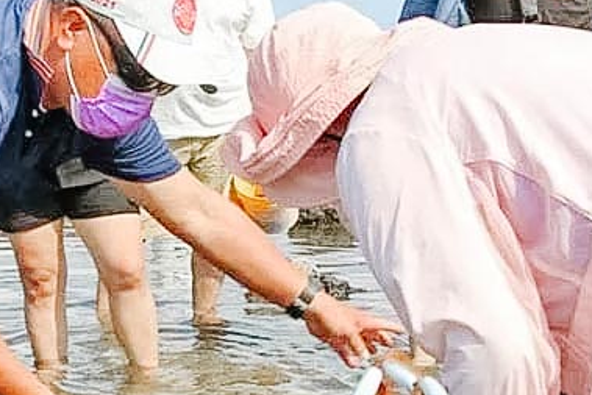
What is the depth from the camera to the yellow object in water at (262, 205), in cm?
740.2
